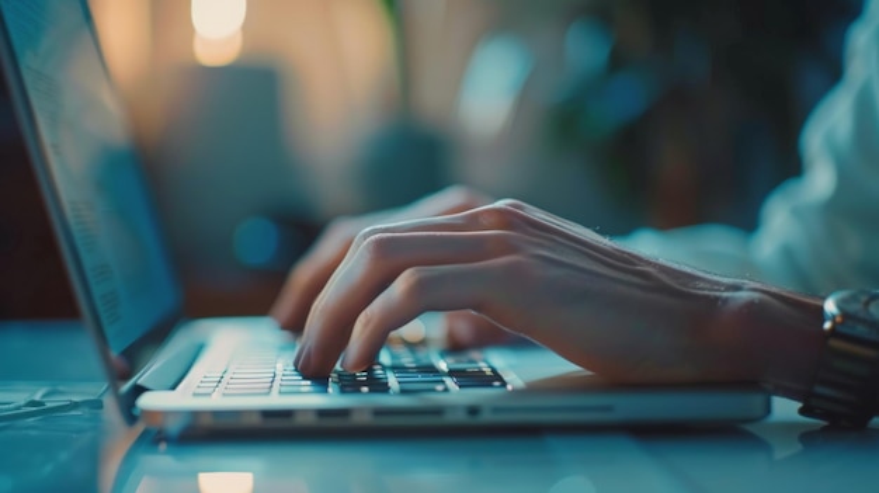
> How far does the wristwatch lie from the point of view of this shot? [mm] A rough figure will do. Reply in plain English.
Somewhere near 498 mm.
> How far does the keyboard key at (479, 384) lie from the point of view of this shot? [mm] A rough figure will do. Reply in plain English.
Somewhere near 506 mm.
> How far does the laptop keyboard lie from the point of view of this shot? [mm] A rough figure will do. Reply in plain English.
Somewhere near 513 mm.
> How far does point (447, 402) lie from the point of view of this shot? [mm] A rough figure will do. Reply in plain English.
Somewhere near 474 mm.
